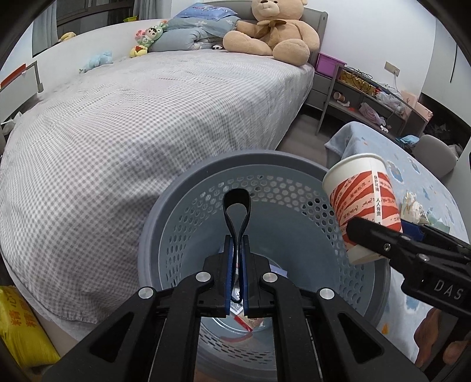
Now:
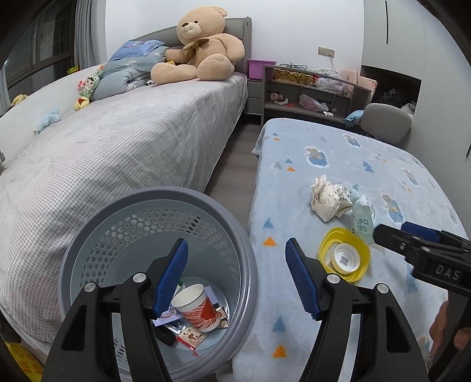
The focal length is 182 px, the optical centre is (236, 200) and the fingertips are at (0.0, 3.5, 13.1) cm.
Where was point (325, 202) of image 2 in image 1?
[412, 214]
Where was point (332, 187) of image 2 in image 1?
[417, 204]
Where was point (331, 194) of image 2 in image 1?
[417, 210]
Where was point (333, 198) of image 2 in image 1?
[418, 213]
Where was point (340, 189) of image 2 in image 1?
[421, 207]
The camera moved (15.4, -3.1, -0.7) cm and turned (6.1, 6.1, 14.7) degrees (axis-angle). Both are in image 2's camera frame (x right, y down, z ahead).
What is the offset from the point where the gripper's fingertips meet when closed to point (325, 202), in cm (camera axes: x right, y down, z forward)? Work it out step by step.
Match in image 1: (412, 214)
Lens distortion: too large to triangulate
Depth: about 23.7 cm
Right of the camera: about 12.6 cm
Down from the camera: about 0.3 cm
From the fingertips = (right, down, depth) - fingertips = (12.6, 0.3, 23.7) - (0.0, 3.5, 13.1) = (12.6, -3.2, 10.6) cm
Between the fingers? no
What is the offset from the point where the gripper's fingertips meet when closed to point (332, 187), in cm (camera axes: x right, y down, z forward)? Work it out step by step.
Match in image 1: (417, 204)
Lens distortion: too large to triangulate
Depth: about 25.4 cm
Right of the camera: about 15.0 cm
Down from the camera: about -2.1 cm
From the fingertips = (right, down, depth) - fingertips = (15.0, -2.1, 25.4) - (0.0, 3.5, 13.1) = (15.0, -5.6, 12.3) cm
Between the fingers? no
